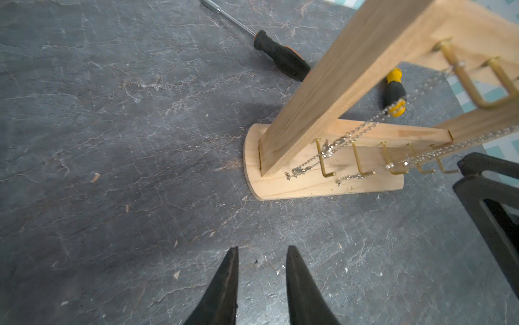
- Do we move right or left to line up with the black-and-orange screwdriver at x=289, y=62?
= right
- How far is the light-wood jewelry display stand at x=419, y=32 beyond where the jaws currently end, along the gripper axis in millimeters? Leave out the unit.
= 13
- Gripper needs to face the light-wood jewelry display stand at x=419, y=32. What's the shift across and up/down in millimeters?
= 55 to the right / 96 up
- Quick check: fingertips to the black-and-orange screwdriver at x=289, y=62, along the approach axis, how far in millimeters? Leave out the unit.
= 231
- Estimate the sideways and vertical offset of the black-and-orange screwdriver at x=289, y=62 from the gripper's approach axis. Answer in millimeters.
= 40 to the right / 84 up
